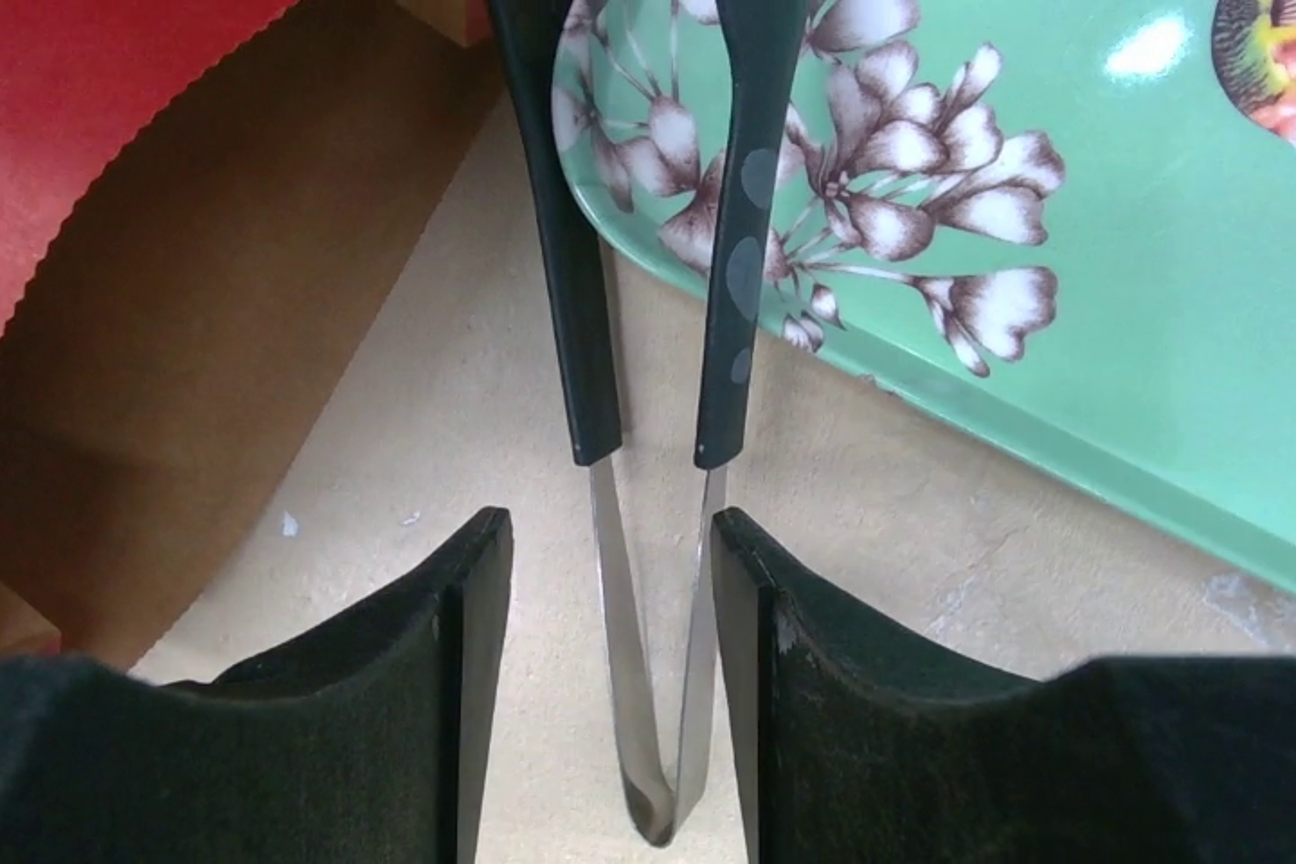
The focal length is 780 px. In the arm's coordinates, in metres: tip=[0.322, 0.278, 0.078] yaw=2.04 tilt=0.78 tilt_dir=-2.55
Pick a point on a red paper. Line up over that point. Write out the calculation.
Red paper: pixel (2, 90)
Spot straight below the gripper: (642, 472)
Offset right in the picture ~ -0.078 m
Offset up in the picture ~ 0.070 m
Picture right, in the arm's axes = (cos(yaw), sin(yaw)) = (cos(2.04), sin(2.04)) = (-0.452, 0.892)
Picture up, in the arm's axes = (-sin(yaw), cos(yaw)) = (-0.892, -0.452)
Move = offset right * picture right + offset up * picture up = -0.078 * (-0.452, 0.892) + 0.070 * (-0.892, -0.452) = (-0.027, -0.101) m
New position = tip + move = (0.322, 0.278) + (-0.027, -0.101) = (0.295, 0.177) m
Length of the move = sqrt((-0.027)**2 + (-0.101)**2) = 0.105 m
Already lined up (within 0.02 m)? 0.105 >= 0.02, so no
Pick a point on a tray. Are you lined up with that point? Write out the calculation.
Tray: pixel (1068, 252)
Spot straight below the gripper: (642, 472)
Offset right in the picture ~ 0.105 m
Offset up in the picture ~ 0.057 m
Picture right, in the arm's axes = (cos(yaw), sin(yaw)) = (cos(2.04), sin(2.04)) = (-0.452, 0.892)
Picture up, in the arm's axes = (-sin(yaw), cos(yaw)) = (-0.892, -0.452)
Move = offset right * picture right + offset up * picture up = 0.105 * (-0.452, 0.892) + 0.057 * (-0.892, -0.452) = (-0.098, 0.068) m
New position = tip + move = (0.322, 0.278) + (-0.098, 0.068) = (0.224, 0.346) m
Length of the move = sqrt((-0.098)**2 + 0.068**2) = 0.119 m
Lined up (within 0.02 m)? 0.119 >= 0.02, so no
